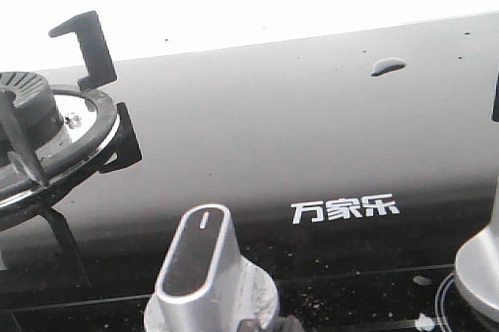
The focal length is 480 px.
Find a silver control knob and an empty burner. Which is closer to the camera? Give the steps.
Silver control knob: pixel (206, 285), depth ≈ 13.0 cm
Empty burner: pixel (14, 129), depth ≈ 24.9 cm
Depths: 13.0 < 24.9
Closer: silver control knob
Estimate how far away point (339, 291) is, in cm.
18.2
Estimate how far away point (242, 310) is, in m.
0.15
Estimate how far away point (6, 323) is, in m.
0.19
